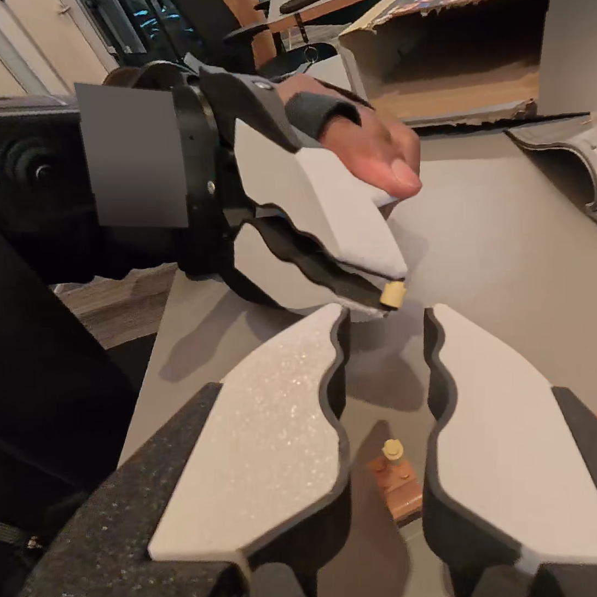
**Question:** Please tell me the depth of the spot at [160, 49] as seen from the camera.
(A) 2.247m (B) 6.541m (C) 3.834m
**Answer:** A

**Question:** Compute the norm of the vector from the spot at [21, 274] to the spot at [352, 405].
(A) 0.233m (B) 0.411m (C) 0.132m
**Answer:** A

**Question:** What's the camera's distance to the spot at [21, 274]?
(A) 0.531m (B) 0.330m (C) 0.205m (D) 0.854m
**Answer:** B

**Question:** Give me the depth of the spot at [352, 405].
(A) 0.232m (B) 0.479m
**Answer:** A

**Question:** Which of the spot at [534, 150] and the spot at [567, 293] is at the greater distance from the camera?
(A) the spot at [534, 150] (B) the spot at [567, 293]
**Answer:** A

